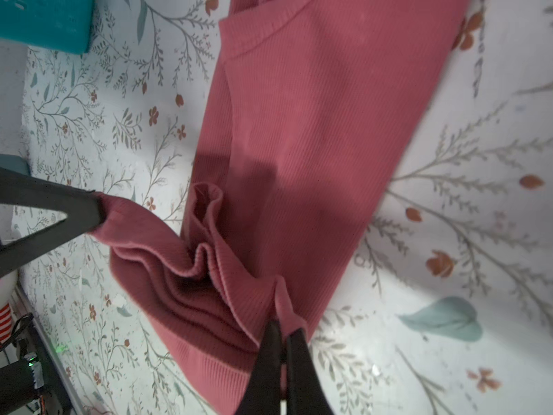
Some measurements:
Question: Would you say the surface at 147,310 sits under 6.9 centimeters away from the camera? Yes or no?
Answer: no

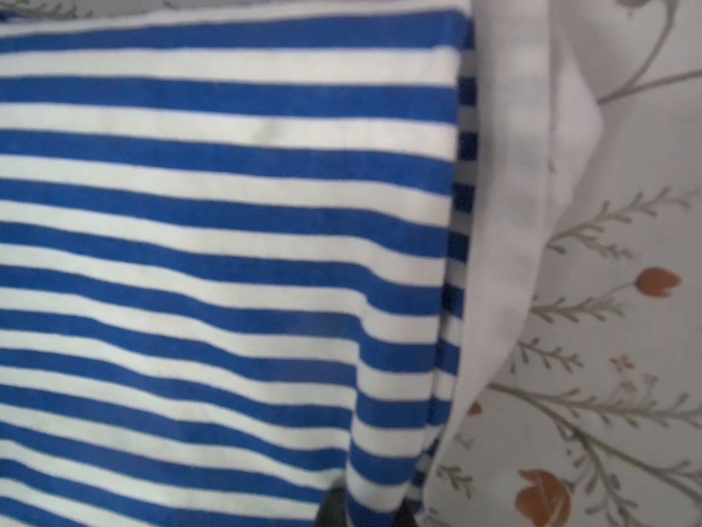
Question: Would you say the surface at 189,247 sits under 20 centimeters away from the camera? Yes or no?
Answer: yes

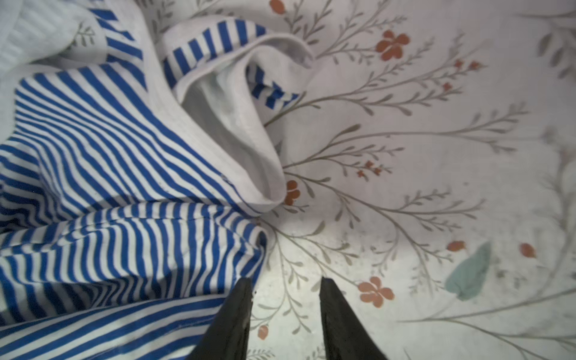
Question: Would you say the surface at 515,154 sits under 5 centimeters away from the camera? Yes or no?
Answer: no

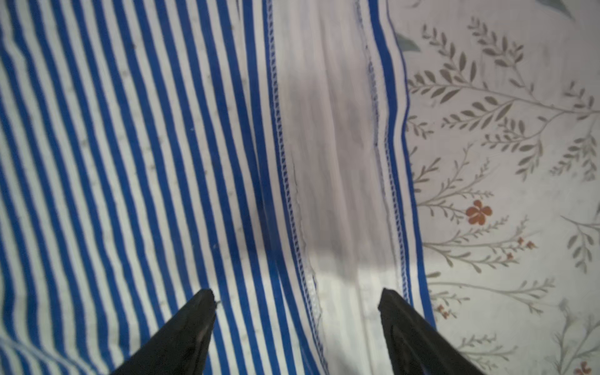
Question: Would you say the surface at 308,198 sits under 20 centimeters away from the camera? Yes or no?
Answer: yes

